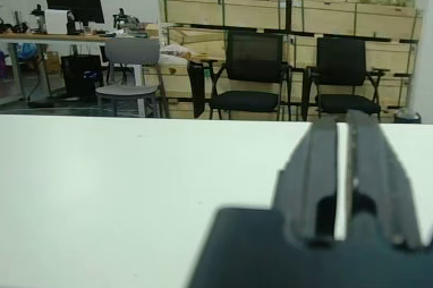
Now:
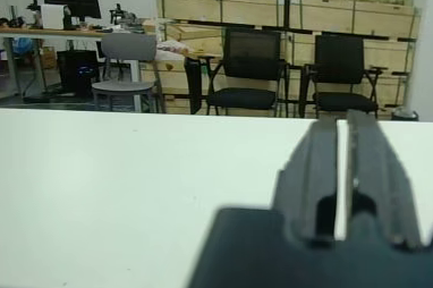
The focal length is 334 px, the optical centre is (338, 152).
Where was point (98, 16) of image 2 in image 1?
[101, 21]
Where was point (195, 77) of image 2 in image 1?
[198, 81]
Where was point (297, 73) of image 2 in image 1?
[299, 75]
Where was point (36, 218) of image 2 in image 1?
[43, 225]
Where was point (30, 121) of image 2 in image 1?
[35, 128]
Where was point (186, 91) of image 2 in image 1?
[189, 94]
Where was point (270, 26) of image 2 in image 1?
[272, 29]
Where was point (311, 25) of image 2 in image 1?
[312, 28]
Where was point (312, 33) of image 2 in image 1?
[314, 35]
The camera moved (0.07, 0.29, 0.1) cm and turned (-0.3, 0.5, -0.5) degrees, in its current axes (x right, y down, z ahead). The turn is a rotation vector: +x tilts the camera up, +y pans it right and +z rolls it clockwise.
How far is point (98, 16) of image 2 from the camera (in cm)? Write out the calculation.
Match in image 1: (101, 21)
Lens distortion: small
With the camera's turn undone = (101, 21) rotated by (0.3, -0.5, 0.5) degrees = (97, 16)
Parallax in x = 97 - 98 = -1 px, too small to triangulate
Depth: about 314.7 cm
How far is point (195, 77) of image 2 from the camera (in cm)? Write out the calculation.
Match in image 1: (198, 81)
Lens distortion: small
With the camera's turn undone = (198, 81) rotated by (0.3, -0.5, 0.5) degrees = (195, 78)
Parallax in y = 78 - 77 = 1 px, too small to triangulate
Depth: about 215.6 cm
